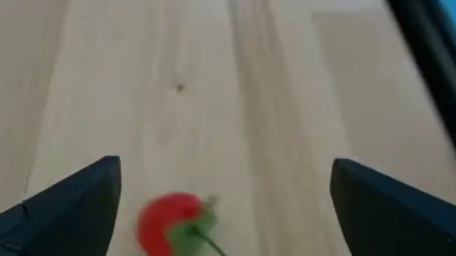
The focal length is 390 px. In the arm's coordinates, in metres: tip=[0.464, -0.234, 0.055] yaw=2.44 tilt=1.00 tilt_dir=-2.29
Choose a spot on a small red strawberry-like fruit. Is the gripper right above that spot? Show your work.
Small red strawberry-like fruit: at (164, 226)
Going straight down, the gripper lands at: (212, 233)
Offset right in the image: about -0.018 m
Offset up in the image: about 0.000 m
Image right, in the arm's axes = (cos(yaw), sin(yaw)) = (cos(2.44), sin(2.44)) = (-0.764, 0.645)
Image up, in the arm's axes = (-sin(yaw), cos(yaw)) = (-0.645, -0.764)
Move = offset right * image right + offset up * image up = -0.018 * (-0.764, 0.645) + 0.000 * (-0.645, -0.764) = (0.014, -0.012) m
Target = tip + move = (0.464, -0.234) + (0.014, -0.012) = (0.478, -0.246) m
Distance to move = sqrt(0.014^2 + (-0.012)^2) = 0.018 m
Lined up (within 0.02 m)? 0.018 < 0.02, so yes
